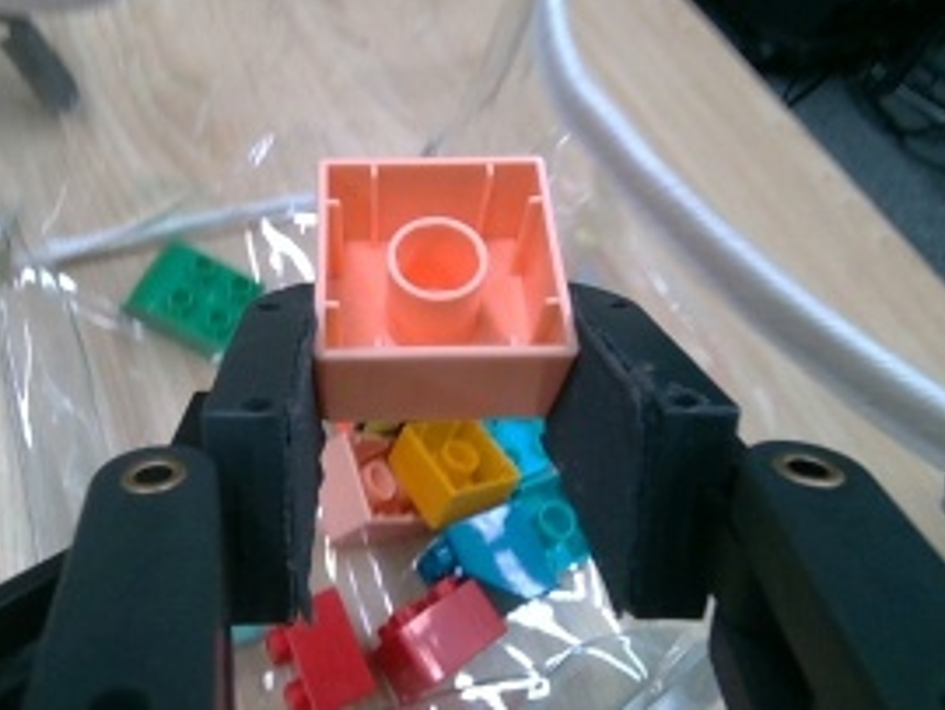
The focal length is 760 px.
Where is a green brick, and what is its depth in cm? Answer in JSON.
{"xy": [190, 299], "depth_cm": 28.4}
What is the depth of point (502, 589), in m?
0.241
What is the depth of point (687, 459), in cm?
7.2
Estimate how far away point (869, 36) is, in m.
1.596
